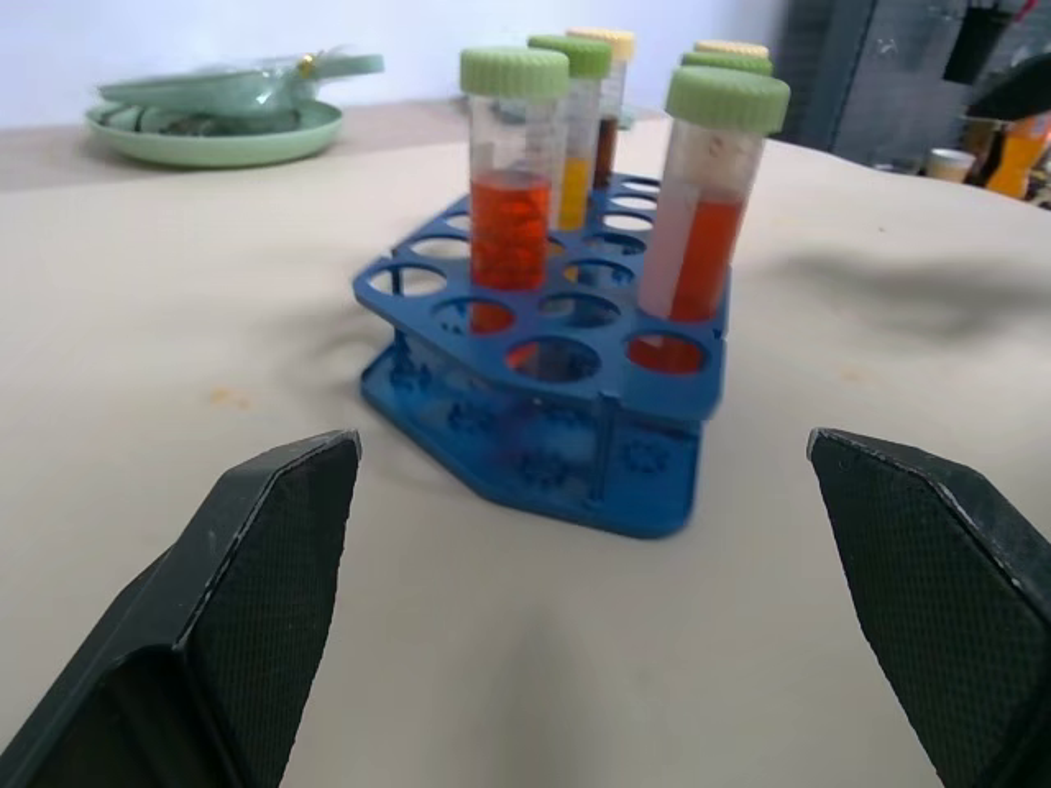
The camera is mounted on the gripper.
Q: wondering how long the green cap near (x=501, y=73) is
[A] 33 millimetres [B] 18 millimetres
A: [A] 33 millimetres
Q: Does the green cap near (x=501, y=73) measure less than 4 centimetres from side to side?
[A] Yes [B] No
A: [A] Yes
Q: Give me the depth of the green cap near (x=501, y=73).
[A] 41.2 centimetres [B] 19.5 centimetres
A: [B] 19.5 centimetres
